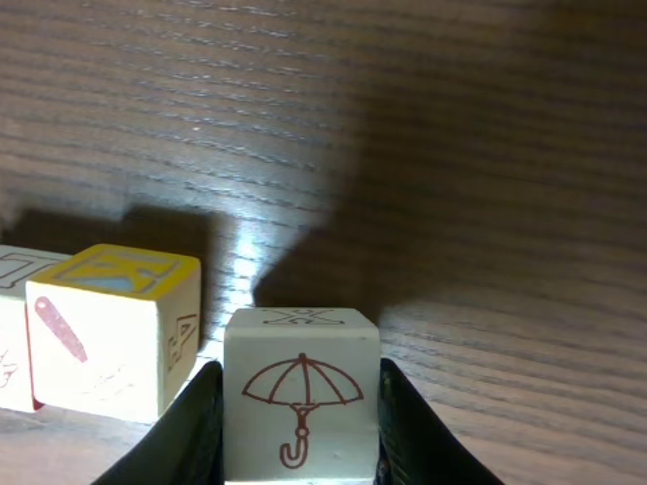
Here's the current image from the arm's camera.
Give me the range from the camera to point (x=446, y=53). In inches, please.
The camera is separated from point (x=446, y=53) by 3.8 in.
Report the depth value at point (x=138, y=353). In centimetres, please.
From the viewpoint of this photo, point (x=138, y=353) is 9.1 cm away.
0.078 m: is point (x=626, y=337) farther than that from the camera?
Yes
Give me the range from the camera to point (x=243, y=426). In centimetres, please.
In camera coordinates, point (x=243, y=426) has a depth of 8.4 cm.
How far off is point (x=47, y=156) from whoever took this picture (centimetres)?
The z-distance from the camera to point (x=47, y=156) is 11.0 cm.
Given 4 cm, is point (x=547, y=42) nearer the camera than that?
No
